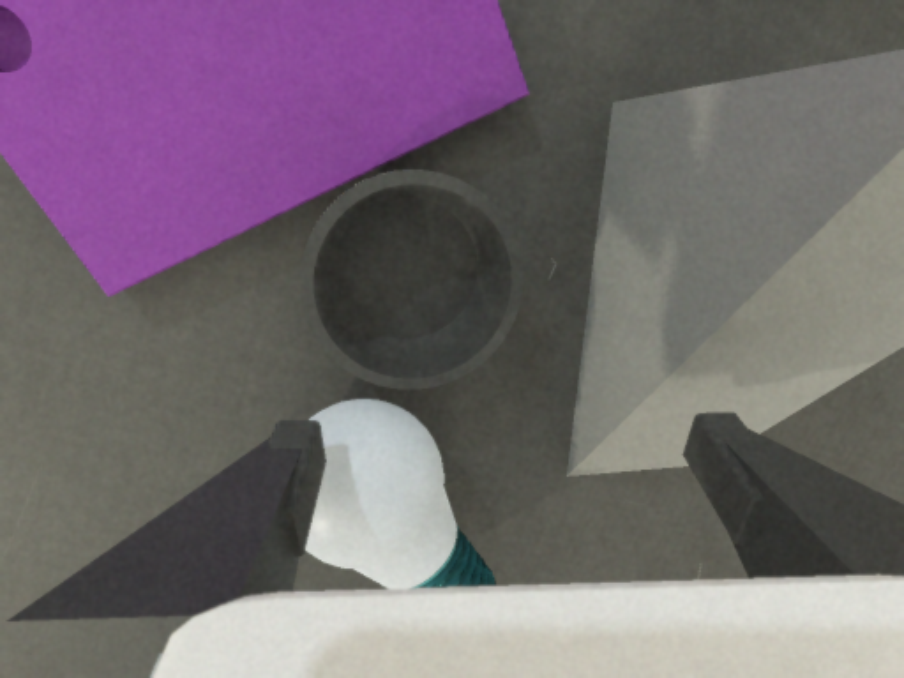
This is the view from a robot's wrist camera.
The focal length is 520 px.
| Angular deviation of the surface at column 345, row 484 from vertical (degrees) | 56 |
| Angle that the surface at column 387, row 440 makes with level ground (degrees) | 61 |
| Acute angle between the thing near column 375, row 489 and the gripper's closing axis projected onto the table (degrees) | 60 |
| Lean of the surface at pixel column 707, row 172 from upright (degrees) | 0 |
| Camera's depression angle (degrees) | 68 |
